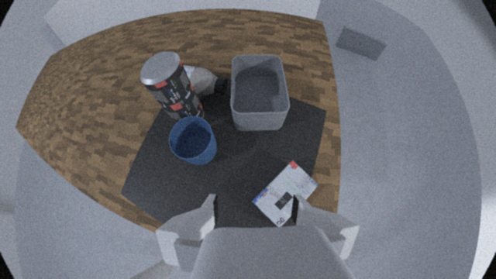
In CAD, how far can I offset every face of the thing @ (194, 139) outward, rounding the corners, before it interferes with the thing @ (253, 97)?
36mm
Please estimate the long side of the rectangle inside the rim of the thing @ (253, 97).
112mm
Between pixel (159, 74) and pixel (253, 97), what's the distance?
177mm
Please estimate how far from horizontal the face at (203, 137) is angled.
1°
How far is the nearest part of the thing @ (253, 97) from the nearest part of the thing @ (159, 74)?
52mm
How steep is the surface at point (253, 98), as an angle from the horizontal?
0°
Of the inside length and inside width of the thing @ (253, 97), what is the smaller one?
78mm
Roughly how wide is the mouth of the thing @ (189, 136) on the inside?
60mm
